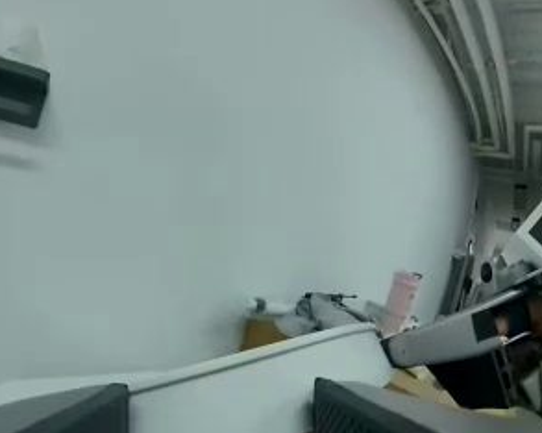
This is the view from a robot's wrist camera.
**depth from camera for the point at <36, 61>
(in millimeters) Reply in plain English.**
The camera is separated from the point at <36, 61> by 427 mm.

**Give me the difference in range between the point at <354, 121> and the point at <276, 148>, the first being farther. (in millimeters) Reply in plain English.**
Relative to the camera, the point at <354, 121> is deeper than the point at <276, 148> by 312 mm.

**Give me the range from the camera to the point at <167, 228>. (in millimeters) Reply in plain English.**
From the viewpoint of this photo, the point at <167, 228> is 704 mm away.

